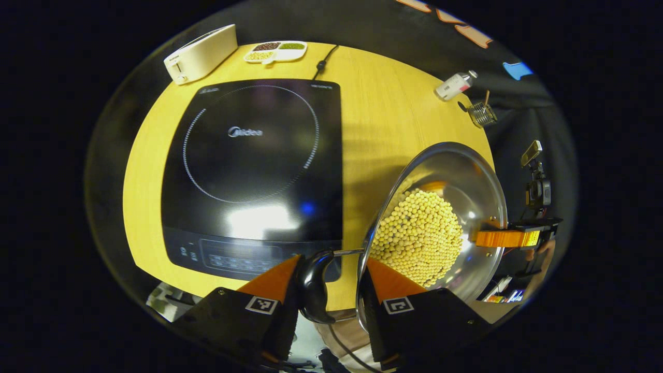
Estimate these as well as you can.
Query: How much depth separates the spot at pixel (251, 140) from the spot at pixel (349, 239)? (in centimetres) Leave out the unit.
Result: 4.7
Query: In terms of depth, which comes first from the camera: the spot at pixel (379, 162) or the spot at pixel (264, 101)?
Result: spot at pixel (264, 101)
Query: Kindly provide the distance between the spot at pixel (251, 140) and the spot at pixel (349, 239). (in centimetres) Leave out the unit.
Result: 22.1
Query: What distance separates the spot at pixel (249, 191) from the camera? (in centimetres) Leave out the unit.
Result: 19.3
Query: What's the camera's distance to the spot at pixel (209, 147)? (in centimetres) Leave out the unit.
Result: 18.4
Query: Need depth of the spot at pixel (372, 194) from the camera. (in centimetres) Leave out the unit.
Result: 26.5
